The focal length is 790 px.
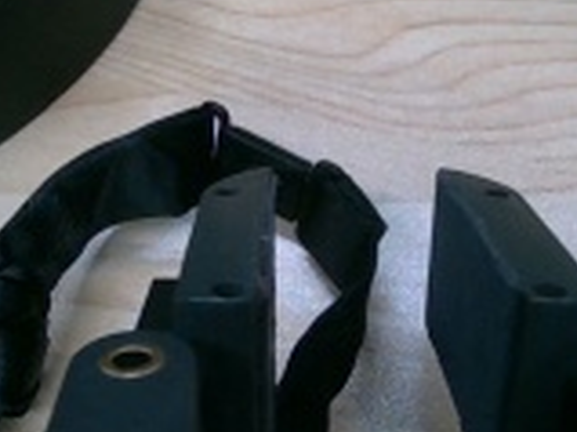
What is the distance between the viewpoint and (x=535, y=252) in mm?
81

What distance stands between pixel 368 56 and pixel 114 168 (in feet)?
0.20

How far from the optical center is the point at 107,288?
0.13 m

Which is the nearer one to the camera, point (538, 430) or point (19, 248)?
point (538, 430)

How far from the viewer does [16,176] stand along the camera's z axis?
146 mm

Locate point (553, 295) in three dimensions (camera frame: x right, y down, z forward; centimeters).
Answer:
(2.5, 0.8, 7.5)

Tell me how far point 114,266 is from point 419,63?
67 mm

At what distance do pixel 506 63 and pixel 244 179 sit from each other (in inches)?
2.65

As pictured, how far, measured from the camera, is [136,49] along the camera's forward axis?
0.16 meters

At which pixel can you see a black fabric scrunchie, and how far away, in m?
(67, 226), 0.107 m

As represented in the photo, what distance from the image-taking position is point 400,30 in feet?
0.50

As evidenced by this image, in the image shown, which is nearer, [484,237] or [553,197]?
[484,237]

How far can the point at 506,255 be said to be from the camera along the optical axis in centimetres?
8.1

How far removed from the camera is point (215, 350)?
7.5cm

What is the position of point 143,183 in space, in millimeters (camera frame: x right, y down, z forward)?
(-22, -5, 117)

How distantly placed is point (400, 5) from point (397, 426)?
8.2 centimetres

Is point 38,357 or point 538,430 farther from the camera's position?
point 38,357

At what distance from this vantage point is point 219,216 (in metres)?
0.09
